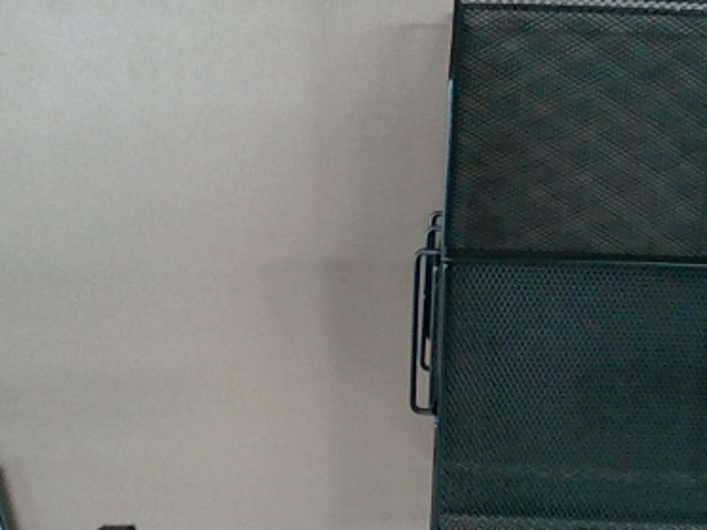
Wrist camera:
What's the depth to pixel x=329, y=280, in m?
Roughly 0.520 meters
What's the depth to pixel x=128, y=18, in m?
Roughly 0.498 meters
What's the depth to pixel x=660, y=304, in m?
Roughly 0.492 meters
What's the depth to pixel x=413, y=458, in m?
Roughly 0.542 meters
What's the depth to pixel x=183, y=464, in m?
Roughly 0.564 meters
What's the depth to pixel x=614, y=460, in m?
Roughly 0.519 meters
